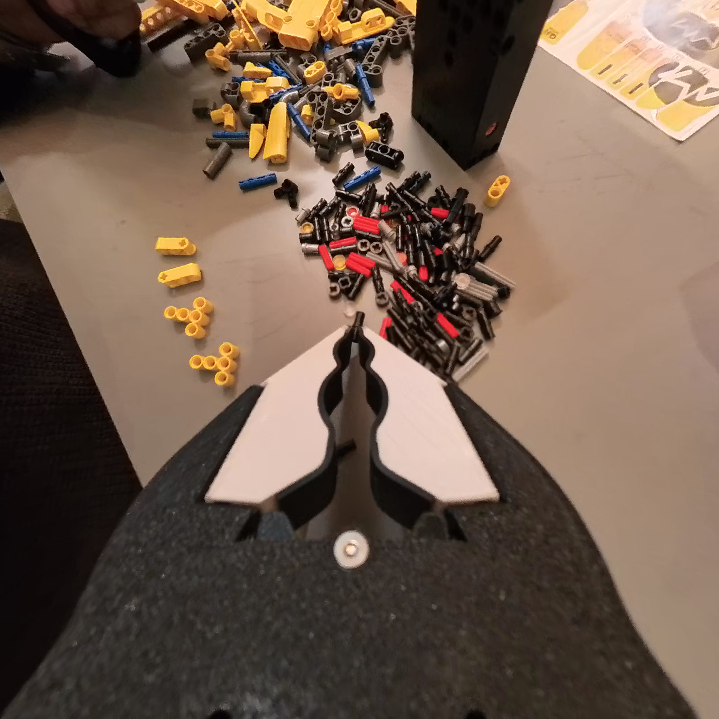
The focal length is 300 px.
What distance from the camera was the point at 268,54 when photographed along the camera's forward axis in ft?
0.69

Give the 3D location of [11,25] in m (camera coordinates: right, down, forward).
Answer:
(-0.222, -0.213, 0.193)

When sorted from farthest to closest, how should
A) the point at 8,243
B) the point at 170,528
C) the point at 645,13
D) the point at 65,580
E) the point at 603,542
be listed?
the point at 8,243 > the point at 645,13 > the point at 65,580 > the point at 603,542 > the point at 170,528

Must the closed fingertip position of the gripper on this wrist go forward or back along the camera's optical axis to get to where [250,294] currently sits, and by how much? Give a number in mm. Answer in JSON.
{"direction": "forward", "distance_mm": 26}

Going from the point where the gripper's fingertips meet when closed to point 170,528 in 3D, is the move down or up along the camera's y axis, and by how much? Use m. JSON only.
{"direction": "down", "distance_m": 0.047}

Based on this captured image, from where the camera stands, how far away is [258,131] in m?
0.20

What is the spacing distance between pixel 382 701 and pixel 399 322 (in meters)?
0.14

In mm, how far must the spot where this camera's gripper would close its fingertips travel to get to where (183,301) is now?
113

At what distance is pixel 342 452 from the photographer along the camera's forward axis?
0.15 metres

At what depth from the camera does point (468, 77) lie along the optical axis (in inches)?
5.52

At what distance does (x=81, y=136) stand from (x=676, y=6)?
0.41m

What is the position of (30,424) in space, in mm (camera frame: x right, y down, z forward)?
(-178, 35, 164)

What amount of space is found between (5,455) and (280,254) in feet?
0.58

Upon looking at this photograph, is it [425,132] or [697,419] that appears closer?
[697,419]

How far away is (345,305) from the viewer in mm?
169

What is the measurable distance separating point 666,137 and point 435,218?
0.451 ft

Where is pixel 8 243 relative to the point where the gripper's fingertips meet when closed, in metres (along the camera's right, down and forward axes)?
(-0.249, -0.068, 0.061)

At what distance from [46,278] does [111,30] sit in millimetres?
168

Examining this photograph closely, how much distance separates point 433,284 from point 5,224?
32.0 cm

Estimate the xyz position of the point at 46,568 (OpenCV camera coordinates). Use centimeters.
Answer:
(-16.2, 10.8, 15.6)

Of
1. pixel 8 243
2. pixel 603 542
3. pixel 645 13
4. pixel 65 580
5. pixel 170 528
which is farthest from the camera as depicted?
pixel 8 243

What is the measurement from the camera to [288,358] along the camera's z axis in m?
0.17

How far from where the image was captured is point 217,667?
40 millimetres

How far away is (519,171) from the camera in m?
0.18

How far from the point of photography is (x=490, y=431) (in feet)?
0.26

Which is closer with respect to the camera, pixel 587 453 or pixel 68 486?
pixel 587 453

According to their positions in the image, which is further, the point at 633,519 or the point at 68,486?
the point at 68,486
